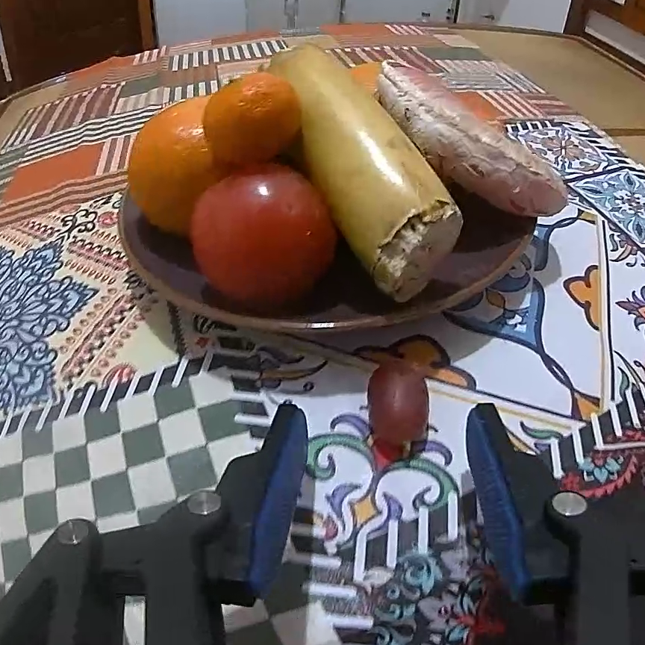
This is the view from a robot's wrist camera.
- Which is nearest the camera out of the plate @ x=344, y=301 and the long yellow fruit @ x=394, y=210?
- the long yellow fruit
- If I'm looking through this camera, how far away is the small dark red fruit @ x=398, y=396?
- 13.8 cm
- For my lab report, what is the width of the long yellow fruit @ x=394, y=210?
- 3.3 cm
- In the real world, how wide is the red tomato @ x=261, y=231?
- 4.5 cm
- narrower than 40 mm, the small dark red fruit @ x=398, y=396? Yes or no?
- yes
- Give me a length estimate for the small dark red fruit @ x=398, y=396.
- 2.7 cm
